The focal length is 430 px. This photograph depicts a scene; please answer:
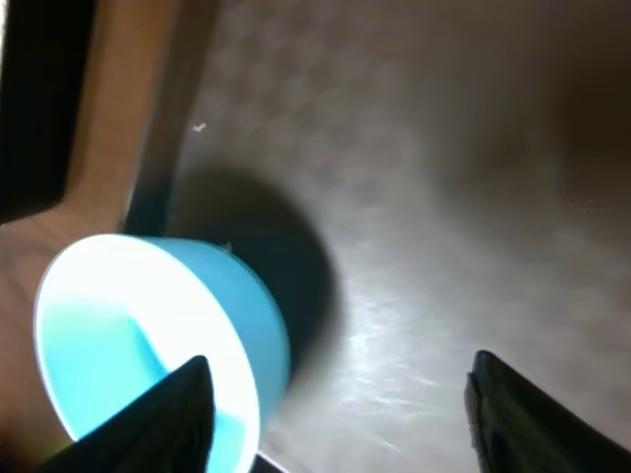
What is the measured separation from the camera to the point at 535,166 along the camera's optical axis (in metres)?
0.139

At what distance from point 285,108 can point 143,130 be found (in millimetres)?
70

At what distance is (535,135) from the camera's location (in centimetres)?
13.8

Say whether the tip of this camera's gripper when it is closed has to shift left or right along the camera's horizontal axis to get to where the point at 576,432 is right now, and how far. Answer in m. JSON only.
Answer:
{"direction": "right", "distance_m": 0.033}

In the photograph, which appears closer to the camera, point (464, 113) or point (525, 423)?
point (525, 423)

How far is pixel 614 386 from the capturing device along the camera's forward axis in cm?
14.1

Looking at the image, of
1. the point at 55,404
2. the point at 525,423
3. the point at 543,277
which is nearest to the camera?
the point at 525,423

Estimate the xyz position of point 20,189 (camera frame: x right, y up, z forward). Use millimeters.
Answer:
(-147, 23, 218)

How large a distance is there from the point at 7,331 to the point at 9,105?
16.6 cm

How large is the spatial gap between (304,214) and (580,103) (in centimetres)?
10.6

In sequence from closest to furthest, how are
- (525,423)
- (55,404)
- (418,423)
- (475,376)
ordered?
(525,423)
(475,376)
(418,423)
(55,404)

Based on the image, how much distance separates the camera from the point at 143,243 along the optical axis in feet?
0.526

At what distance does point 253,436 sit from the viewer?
5.74 inches

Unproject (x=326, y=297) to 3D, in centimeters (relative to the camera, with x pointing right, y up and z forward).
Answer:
(0.5, -2.6, 18.1)

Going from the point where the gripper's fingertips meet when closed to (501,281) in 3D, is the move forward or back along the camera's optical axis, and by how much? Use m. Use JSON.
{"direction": "forward", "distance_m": 0.056}

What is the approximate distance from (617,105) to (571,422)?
10.9cm

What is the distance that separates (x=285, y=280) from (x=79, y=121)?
0.140 metres

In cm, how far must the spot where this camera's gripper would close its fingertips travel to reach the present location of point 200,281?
7.3

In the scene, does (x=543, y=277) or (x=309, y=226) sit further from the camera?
(x=309, y=226)

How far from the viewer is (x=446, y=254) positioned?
157 mm

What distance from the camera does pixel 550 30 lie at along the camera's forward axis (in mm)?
131

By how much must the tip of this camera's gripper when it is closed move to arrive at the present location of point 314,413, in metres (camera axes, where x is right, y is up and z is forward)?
(-0.004, -0.046, 0.099)

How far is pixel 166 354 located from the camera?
22.6 centimetres

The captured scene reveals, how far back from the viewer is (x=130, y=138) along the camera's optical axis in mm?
213

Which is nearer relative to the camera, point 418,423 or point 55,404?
point 418,423

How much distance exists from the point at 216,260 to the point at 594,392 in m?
0.148

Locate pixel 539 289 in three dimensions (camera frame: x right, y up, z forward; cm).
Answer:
(7.8, -1.9, 14.5)
